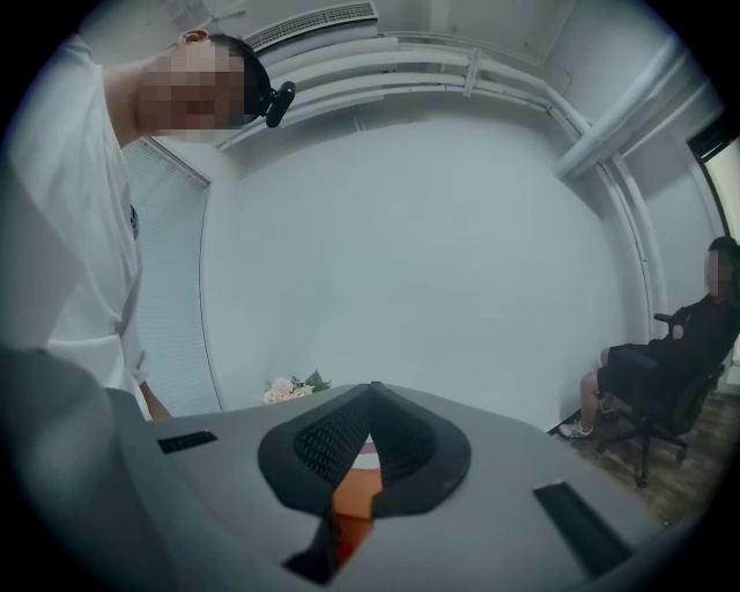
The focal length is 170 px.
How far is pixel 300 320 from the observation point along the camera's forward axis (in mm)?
918

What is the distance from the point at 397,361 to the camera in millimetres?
863

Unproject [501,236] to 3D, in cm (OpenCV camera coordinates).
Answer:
(78.8, -35.4, 88.4)

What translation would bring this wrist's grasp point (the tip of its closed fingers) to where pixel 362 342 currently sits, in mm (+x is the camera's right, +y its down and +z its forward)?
(-35, 195, 778)

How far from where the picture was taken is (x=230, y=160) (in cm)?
96.8

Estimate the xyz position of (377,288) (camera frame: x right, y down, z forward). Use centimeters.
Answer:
(3.6, -3.4, 91.2)

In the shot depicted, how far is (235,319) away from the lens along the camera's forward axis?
0.925m

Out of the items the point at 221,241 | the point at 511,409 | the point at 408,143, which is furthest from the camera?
the point at 408,143

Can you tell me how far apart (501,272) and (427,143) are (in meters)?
1.022

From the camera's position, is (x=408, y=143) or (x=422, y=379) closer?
(x=422, y=379)

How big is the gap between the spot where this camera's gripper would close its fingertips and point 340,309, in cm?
81.9

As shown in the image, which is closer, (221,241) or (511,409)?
(511,409)

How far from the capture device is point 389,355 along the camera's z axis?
869 mm

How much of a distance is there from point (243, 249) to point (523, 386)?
198.0 cm

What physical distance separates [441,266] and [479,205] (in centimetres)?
50.0

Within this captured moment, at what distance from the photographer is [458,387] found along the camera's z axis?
823 mm

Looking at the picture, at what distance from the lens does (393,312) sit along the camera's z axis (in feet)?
2.928

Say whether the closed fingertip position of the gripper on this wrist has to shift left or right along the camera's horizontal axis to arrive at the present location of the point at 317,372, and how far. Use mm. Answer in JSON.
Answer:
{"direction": "left", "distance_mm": 177}

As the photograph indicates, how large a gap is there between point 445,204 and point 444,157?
1.327ft

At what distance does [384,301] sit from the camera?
0.902 meters

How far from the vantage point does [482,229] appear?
0.898m

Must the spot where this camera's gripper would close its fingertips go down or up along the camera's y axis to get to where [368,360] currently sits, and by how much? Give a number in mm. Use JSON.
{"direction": "down", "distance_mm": 284}

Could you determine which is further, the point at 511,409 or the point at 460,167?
the point at 460,167

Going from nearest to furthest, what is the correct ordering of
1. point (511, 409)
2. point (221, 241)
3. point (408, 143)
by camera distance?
point (511, 409)
point (221, 241)
point (408, 143)

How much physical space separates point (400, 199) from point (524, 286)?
90.5 centimetres

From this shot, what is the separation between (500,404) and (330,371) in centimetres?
100.1

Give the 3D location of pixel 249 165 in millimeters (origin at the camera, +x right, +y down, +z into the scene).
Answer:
(-1033, -1100, 1106)
